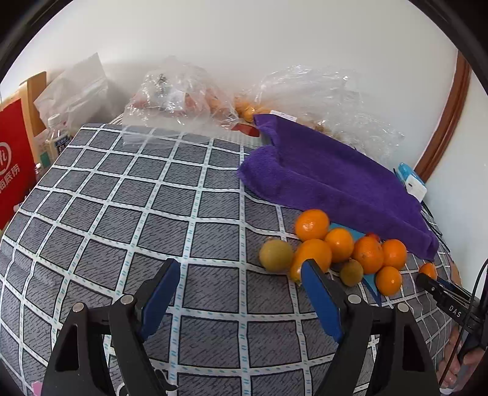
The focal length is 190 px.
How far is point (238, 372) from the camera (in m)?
0.081
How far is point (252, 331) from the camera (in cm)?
10.3
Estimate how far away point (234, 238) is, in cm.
14.9
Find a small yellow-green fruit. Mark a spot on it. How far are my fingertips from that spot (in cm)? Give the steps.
Where the fingertips would meet: at (240, 260), depth ≈ 13.1 cm
Small yellow-green fruit: at (277, 252), depth ≈ 13.2 cm
Ahead = object depth - fingertip depth = 13.2 - 13.1 = 0.1 cm
Right of the fingertips ≈ 2.6 cm
Down from the fingertips ≈ -0.5 cm
Total distance = √(ahead² + right² + down²) = √(0.1² + 2.6² + (-0.5)²) = 2.6 cm
